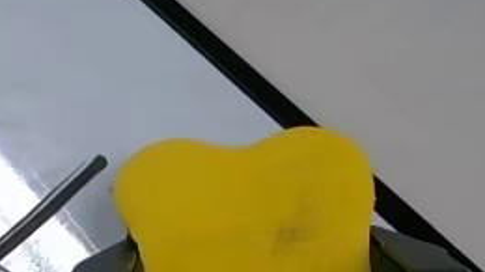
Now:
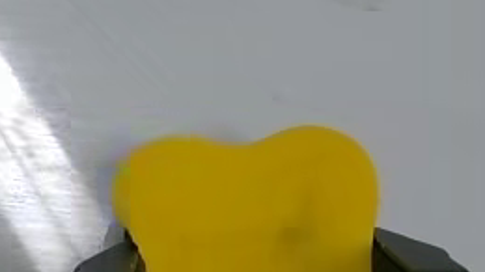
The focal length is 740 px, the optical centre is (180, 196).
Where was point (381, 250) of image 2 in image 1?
on the gripper
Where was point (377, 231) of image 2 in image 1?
on the gripper
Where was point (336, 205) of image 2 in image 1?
moved
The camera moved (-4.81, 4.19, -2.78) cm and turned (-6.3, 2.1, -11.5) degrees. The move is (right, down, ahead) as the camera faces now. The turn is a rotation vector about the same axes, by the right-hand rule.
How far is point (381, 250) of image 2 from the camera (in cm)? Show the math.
In image 1: it moves with the camera, so can't triangulate
Depth by eye ≈ 9.1 cm
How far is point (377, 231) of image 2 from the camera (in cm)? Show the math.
In image 1: it moves with the camera, so can't triangulate
Depth by eye ≈ 9.8 cm
